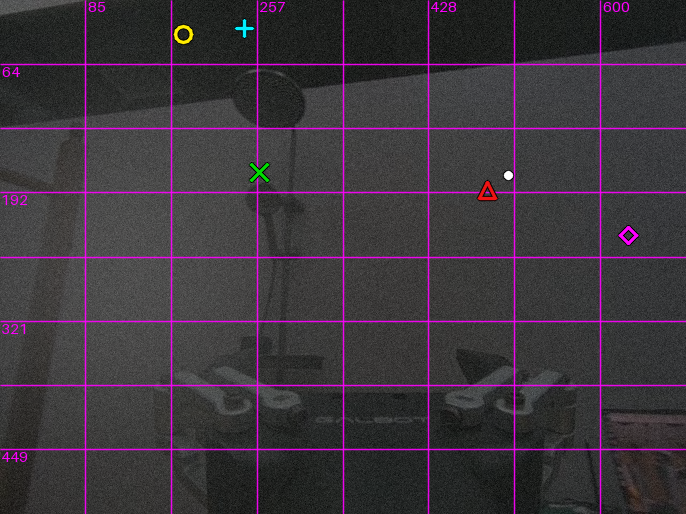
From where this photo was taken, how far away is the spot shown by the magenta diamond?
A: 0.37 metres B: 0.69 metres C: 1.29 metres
C

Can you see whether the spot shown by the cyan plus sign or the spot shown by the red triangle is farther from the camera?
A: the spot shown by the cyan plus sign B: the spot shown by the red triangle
A

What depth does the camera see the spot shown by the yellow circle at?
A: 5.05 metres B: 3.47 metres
B

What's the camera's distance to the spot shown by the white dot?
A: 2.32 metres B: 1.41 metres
B

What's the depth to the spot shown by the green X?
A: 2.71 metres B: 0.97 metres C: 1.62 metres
C

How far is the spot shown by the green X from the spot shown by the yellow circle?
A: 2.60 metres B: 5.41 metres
A

